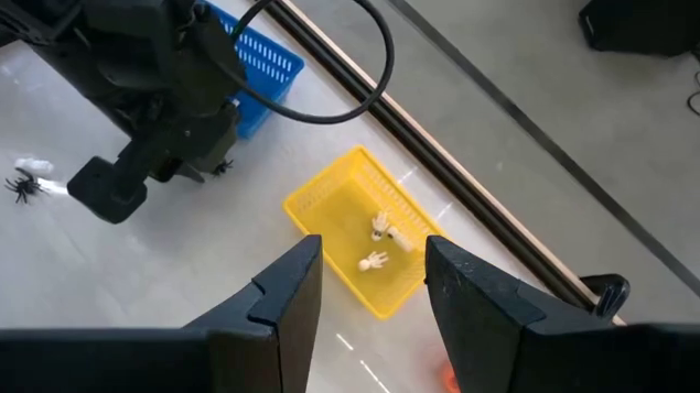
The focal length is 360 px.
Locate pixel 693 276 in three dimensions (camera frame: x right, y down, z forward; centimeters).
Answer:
(151.6, 35.5, 156.8)

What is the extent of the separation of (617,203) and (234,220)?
1838 mm

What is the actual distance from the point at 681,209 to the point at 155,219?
7.308 feet

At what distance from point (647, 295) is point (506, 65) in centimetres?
120.8

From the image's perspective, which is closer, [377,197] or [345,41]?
[377,197]

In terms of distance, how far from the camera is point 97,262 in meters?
0.353

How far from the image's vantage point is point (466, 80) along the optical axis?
5.552 ft

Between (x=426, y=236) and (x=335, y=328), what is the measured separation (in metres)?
0.139

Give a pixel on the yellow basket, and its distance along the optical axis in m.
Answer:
[367, 247], 0.411 m

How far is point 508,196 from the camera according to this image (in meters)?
1.512

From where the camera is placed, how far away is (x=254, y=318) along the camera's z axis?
6.0cm

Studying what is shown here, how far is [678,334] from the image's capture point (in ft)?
0.120

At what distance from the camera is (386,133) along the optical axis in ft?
1.559

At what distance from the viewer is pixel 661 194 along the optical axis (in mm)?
1708

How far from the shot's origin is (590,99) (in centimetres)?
182.7

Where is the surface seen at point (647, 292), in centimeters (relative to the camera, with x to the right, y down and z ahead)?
(125.4, 40.4, 149.6)

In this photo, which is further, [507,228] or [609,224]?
[609,224]

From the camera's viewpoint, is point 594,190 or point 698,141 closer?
point 594,190
